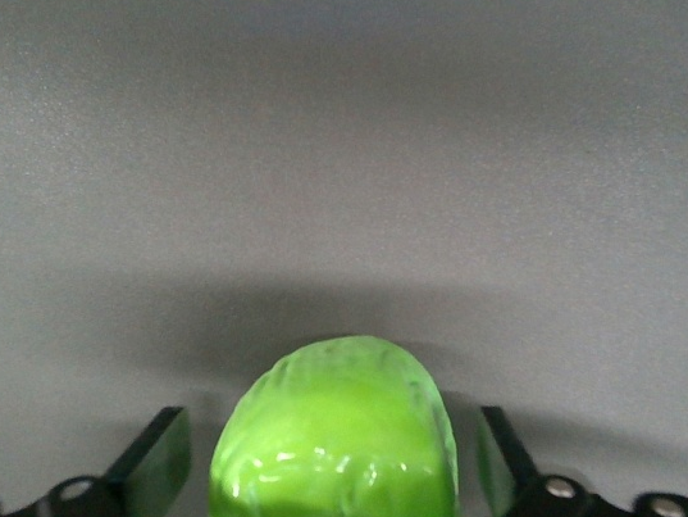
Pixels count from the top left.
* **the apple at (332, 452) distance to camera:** 10.9 centimeters
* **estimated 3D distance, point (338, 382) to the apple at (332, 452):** 1.7 centimeters
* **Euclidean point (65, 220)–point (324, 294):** 9.6 centimeters
